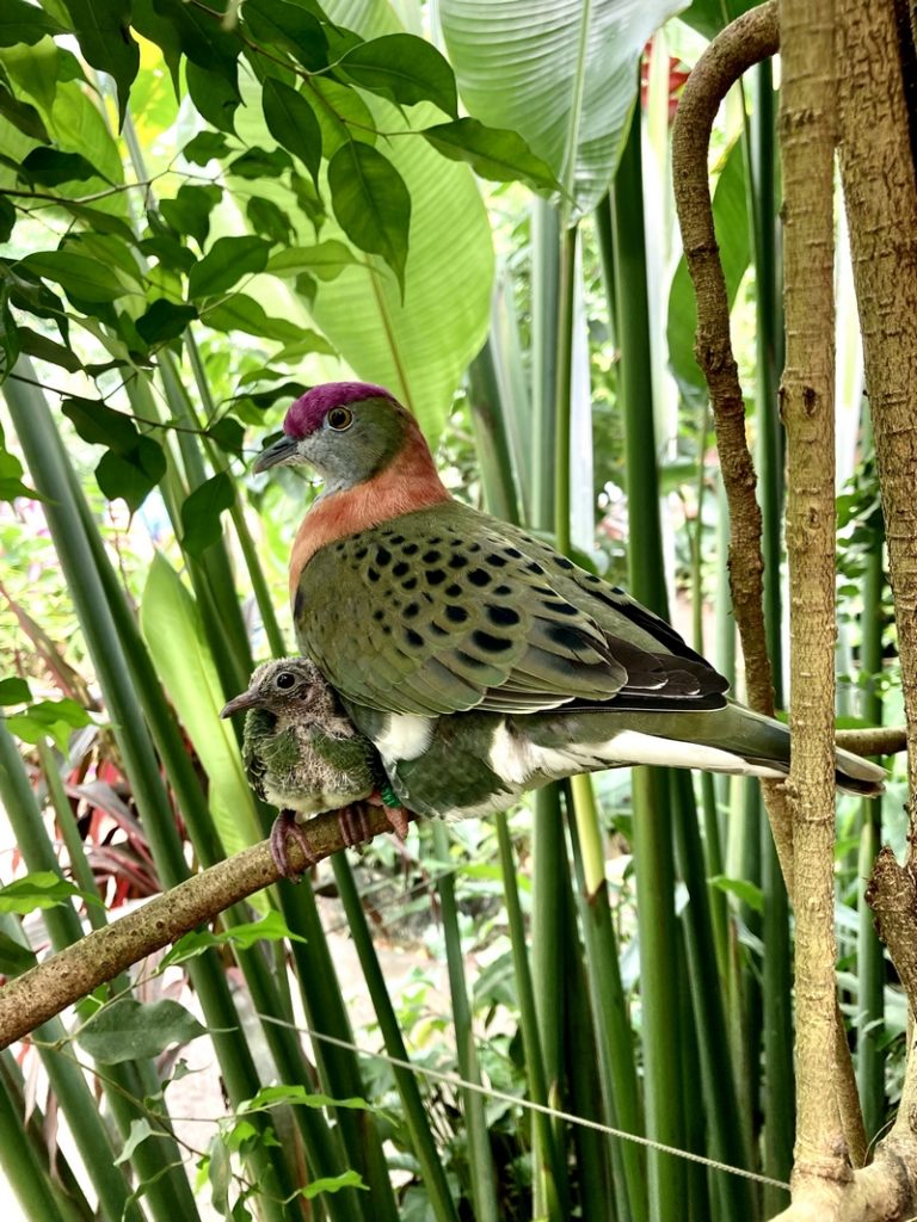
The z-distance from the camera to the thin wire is 719 mm.
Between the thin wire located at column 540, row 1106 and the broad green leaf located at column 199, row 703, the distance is 273 mm.
